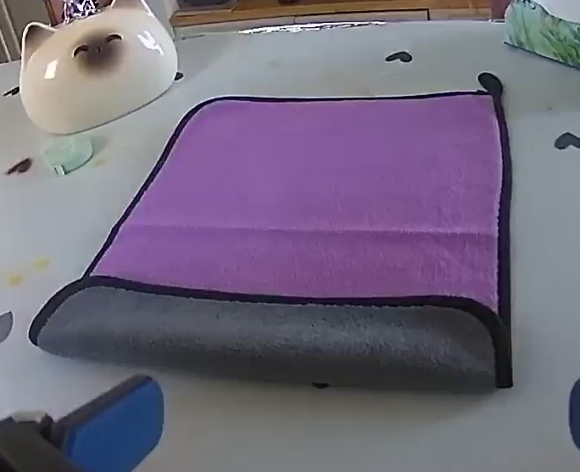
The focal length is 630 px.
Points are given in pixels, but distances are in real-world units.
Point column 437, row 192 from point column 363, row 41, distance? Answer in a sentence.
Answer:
Measured in 3D, the distance from point column 437, row 192 to point column 363, row 41 is 11.4 inches.
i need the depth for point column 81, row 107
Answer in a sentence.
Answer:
The range from the camera to point column 81, row 107 is 23.8 inches.
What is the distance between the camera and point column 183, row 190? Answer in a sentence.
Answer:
Looking through the camera, point column 183, row 190 is about 19.5 inches away.
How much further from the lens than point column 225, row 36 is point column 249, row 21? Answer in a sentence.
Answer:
The range offset of point column 249, row 21 beyond point column 225, row 36 is 57.8 inches.
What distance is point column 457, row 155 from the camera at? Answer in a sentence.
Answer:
The depth at point column 457, row 155 is 18.2 inches.
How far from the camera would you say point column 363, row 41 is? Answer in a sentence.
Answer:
In this image, the depth of point column 363, row 41 is roughly 26.0 inches.
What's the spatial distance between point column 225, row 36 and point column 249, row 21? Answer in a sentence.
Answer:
The distance from point column 225, row 36 to point column 249, row 21 is 61.6 inches.
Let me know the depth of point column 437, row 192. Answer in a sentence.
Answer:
Seen from the camera, point column 437, row 192 lies at a depth of 17.1 inches.
